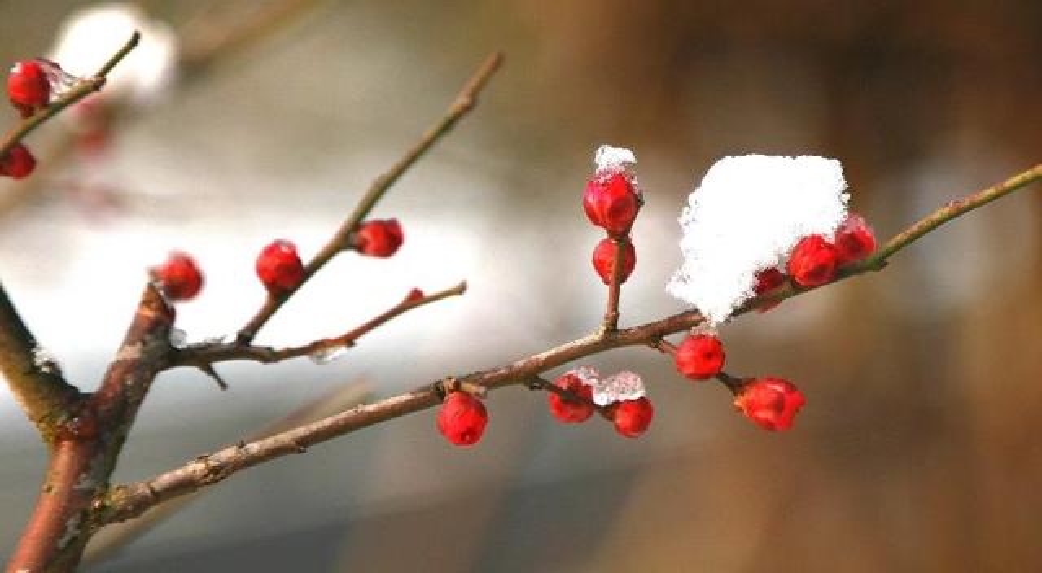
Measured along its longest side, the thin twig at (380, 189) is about 0.05 meters.
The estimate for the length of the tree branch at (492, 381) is 0.11 meters.
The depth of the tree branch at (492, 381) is 0.18 meters.
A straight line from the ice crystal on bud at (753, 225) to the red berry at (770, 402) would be 0.02 meters long.
